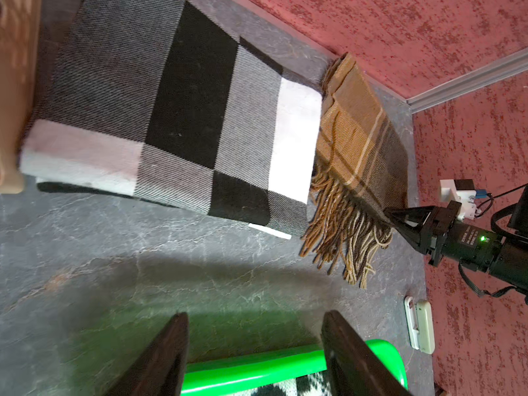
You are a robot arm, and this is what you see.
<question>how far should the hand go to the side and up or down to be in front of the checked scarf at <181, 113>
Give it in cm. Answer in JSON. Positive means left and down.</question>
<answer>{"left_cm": 8.1, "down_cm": -5.4}</answer>
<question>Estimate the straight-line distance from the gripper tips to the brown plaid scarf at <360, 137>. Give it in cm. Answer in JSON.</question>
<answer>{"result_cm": 40.3}</answer>
